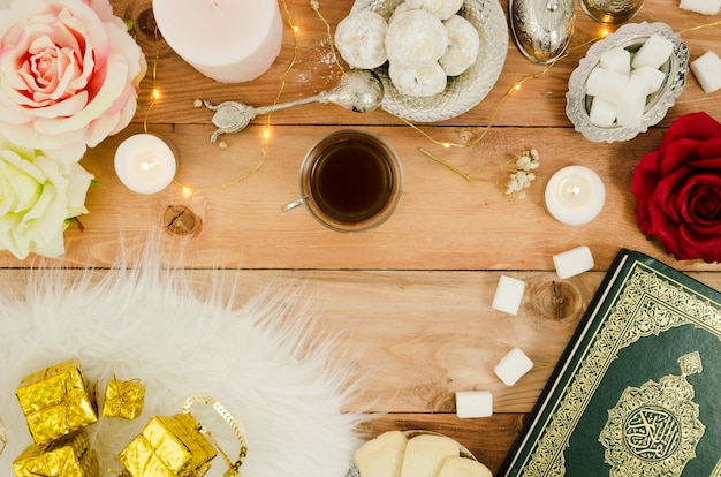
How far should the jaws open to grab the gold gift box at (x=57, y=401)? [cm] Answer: 4.6
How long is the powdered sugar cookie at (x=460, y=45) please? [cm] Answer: 3.4
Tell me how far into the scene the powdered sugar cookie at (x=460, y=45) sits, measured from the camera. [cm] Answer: 49.7
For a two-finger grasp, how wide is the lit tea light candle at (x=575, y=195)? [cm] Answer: 3.9
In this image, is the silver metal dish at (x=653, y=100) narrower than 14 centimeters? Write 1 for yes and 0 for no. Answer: 1
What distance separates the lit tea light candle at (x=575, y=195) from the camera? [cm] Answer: 54.1
